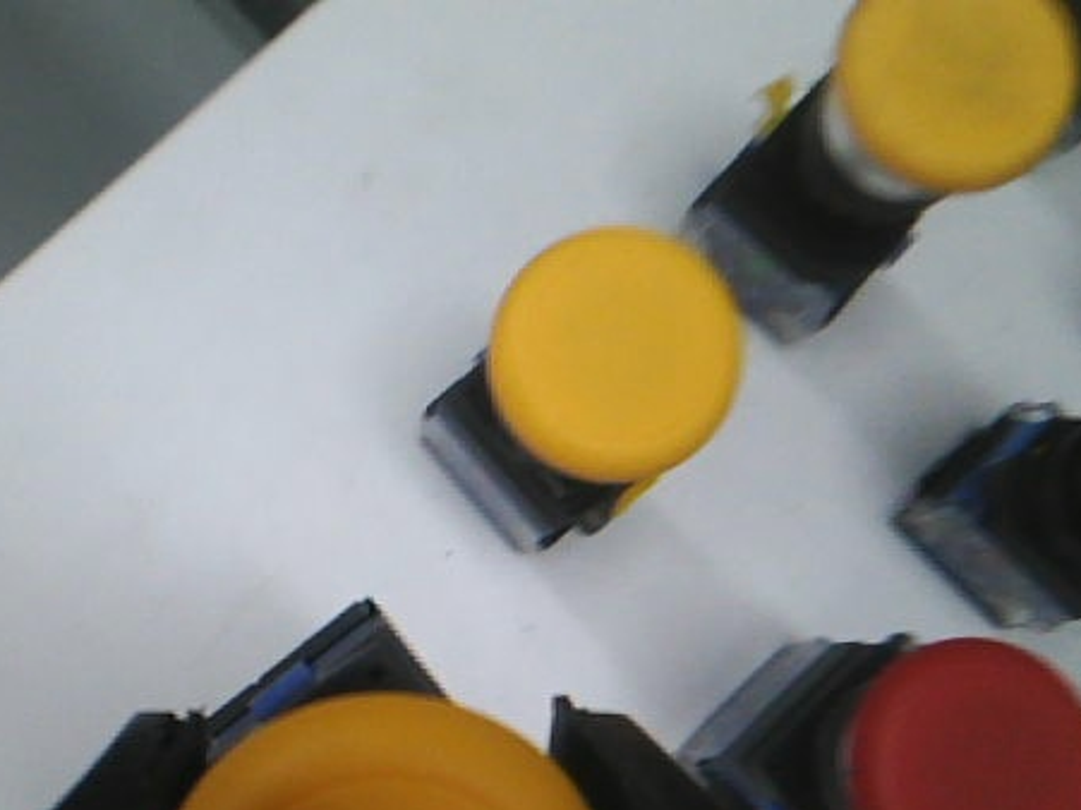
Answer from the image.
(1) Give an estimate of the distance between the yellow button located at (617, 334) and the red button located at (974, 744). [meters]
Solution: 0.08
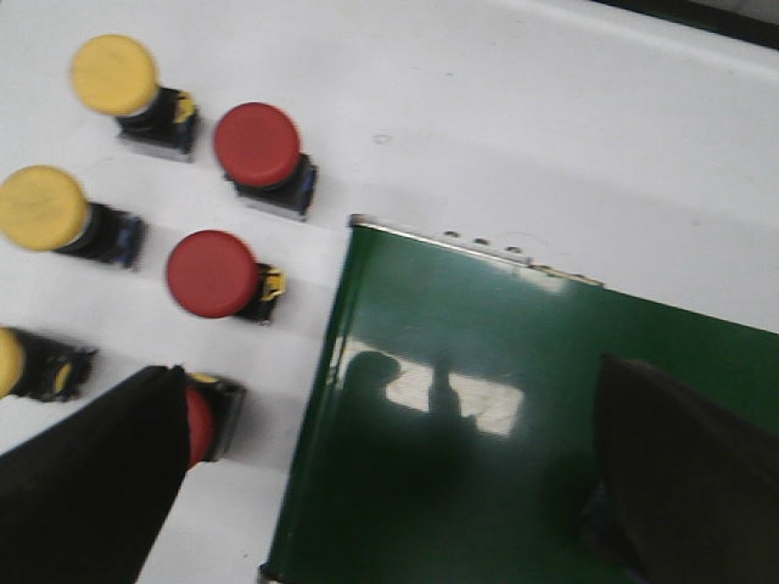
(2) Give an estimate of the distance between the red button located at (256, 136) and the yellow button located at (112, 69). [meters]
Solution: 0.07
